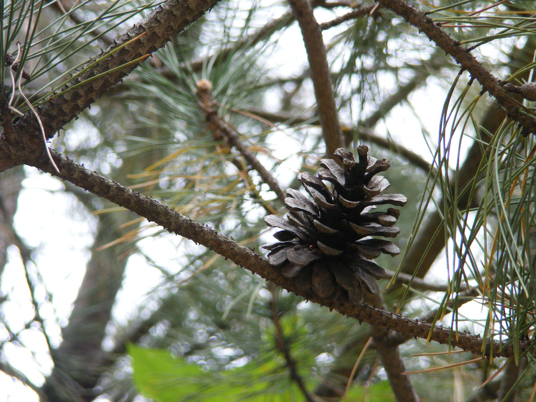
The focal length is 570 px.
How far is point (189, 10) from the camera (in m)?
0.218
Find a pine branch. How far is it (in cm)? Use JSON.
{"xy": [256, 260], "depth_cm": 22.2}
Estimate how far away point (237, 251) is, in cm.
22.0
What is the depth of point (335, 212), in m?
0.237
